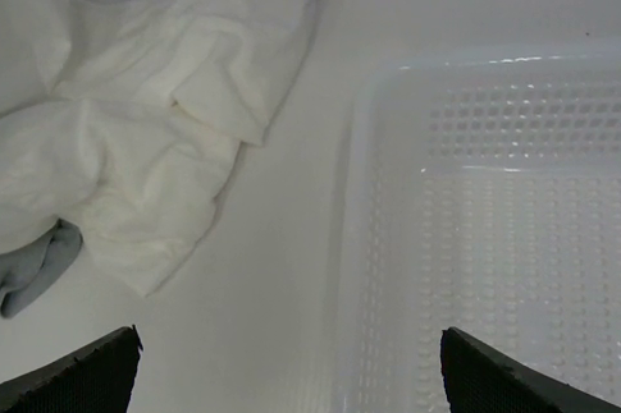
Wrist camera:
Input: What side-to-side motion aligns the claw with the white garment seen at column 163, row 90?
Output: Left 0.119 meters
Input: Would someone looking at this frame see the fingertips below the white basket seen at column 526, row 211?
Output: Yes
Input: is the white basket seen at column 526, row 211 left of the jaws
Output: No
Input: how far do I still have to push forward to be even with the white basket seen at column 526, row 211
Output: Roughly 0.211 meters
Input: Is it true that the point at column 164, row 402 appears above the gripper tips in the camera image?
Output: No
